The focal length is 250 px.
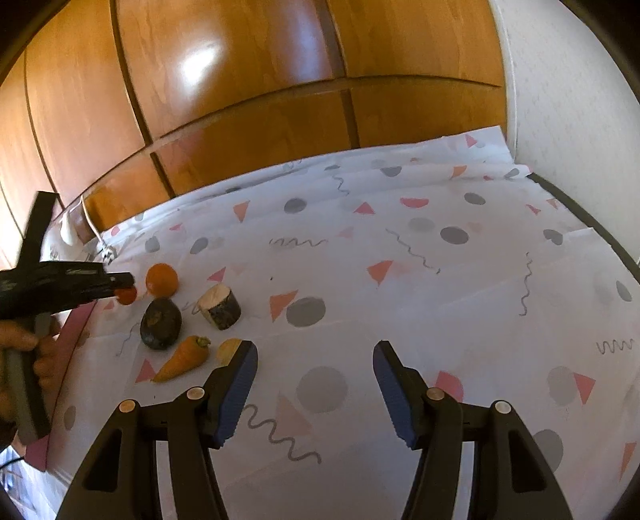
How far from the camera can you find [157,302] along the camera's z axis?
18.9cm

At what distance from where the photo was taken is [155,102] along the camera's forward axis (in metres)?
0.299

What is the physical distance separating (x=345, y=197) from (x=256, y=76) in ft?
0.914

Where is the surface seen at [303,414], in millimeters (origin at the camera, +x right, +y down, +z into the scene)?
(-6, 77, 125)

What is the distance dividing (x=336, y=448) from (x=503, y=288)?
0.167 meters

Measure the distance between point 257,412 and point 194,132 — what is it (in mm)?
464

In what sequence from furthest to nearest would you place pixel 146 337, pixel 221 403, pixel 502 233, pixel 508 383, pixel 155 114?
1. pixel 155 114
2. pixel 502 233
3. pixel 146 337
4. pixel 508 383
5. pixel 221 403

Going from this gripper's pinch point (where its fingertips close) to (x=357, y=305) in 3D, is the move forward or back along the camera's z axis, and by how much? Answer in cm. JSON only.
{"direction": "forward", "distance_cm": 4.8}

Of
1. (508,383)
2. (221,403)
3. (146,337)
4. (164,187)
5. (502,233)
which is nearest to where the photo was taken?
(221,403)

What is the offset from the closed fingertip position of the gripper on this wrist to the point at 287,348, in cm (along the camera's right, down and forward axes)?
(-2.0, 1.1, 3.3)

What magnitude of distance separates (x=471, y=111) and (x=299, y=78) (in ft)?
1.142

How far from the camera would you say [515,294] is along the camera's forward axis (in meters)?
0.145

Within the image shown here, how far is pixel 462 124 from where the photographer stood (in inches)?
14.20

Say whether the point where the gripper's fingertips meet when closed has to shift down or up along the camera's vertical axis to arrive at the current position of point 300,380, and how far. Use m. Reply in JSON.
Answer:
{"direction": "down", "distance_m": 0.026}

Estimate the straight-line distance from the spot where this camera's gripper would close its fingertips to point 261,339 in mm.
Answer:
60

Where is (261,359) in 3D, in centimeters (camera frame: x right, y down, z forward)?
(-3.7, 5.5, 15.9)

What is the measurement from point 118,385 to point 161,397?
0.207ft

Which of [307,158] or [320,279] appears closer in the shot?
[320,279]

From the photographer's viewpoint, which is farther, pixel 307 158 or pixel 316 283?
pixel 307 158

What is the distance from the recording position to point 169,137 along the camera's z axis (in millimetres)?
358

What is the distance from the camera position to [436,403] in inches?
2.60

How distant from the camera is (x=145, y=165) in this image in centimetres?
38.1

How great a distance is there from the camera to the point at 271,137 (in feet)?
1.270

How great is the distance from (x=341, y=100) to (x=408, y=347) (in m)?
0.411

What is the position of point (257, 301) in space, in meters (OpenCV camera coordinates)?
(-0.049, 0.019, 0.204)

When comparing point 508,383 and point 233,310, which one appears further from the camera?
point 233,310

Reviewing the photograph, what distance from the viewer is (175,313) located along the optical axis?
18.5 centimetres
